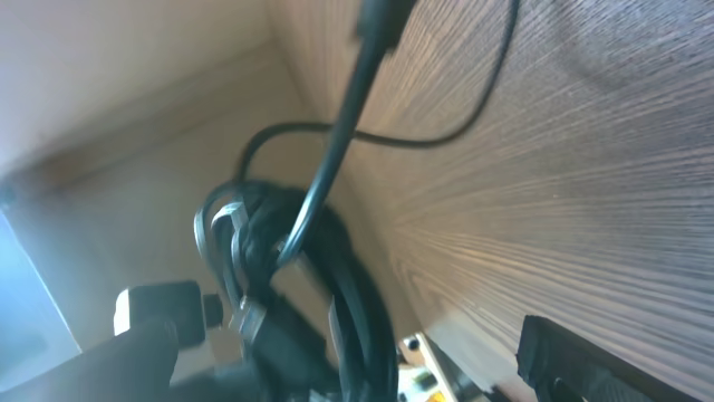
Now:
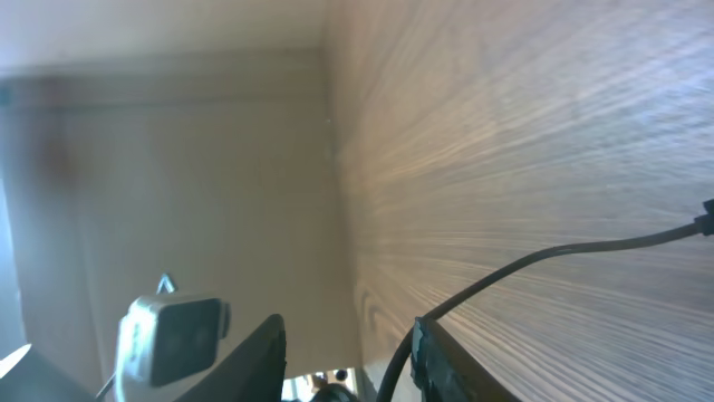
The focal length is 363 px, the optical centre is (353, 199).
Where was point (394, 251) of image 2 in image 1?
[404, 210]
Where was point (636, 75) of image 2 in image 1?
out of view
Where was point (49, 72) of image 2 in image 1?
[38, 156]
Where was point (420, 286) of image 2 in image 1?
[436, 236]
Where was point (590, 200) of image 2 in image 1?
[543, 74]
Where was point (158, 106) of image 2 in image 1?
[146, 152]
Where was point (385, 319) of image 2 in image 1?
[422, 280]
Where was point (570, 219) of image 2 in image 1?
[533, 105]
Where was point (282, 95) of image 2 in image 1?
[256, 98]
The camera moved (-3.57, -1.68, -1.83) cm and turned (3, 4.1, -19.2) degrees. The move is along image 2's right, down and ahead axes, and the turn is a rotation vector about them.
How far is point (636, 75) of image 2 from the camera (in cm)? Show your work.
Match in image 1: out of view, so can't triangulate
Estimated depth ~ 14.2 cm
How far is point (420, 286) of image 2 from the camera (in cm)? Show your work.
Match in image 1: (436, 236)
Lens distortion: small
Corrected for the turn = (436, 236) rotated by (-3, -4.1, 19.2) degrees = (390, 275)
Parallax in x = 390 - 420 = -30 px
Pixels from centre = 390 - 353 = 37 px
Depth = (focal length * move right - pixels from centre * move ahead) / parallax = (363 * (-3.57) - 37 * (-1.83)) / (-30) = (-1295.91 - (-67.71)) / (-30) = -1228.2 / (-30) = 40.9 cm
